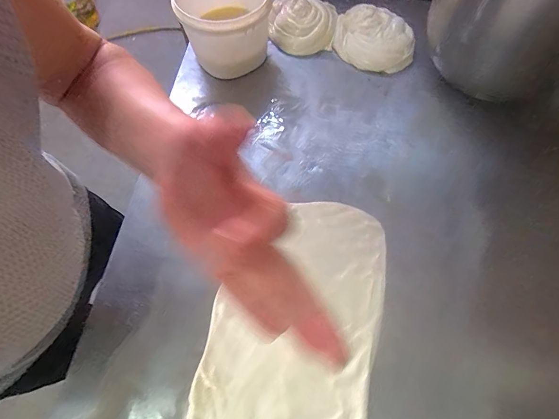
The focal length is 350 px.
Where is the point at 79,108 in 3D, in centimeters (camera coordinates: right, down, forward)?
(-21.0, -10.6, 36.5)

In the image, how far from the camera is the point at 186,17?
63.2 cm

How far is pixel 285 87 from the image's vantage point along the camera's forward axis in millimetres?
773

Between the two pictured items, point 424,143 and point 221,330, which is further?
point 424,143

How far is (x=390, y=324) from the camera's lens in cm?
94.0

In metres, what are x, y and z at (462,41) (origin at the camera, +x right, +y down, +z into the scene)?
(0.347, -0.318, 0.666)

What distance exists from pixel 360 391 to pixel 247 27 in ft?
2.078

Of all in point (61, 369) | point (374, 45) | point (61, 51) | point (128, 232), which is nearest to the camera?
point (61, 51)

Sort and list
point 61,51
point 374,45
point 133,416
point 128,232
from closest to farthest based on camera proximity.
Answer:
1. point 61,51
2. point 133,416
3. point 128,232
4. point 374,45

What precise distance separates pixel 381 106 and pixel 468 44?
0.613ft

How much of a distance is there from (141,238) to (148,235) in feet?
0.044

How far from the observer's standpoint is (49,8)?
33.1 cm

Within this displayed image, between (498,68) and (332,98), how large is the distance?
313 mm

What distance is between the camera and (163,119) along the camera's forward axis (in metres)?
0.307

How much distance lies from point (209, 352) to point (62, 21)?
0.472 meters

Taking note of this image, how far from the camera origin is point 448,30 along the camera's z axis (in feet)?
2.196

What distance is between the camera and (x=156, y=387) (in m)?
0.542

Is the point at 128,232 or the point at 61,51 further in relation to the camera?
the point at 128,232

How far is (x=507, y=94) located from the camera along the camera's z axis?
684 mm

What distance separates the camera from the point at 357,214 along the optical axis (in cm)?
63.9

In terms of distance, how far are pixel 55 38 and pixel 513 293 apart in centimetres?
87.5

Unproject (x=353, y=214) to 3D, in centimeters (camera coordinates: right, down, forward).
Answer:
(13.3, 1.0, 63.9)

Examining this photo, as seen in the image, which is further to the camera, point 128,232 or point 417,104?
point 417,104
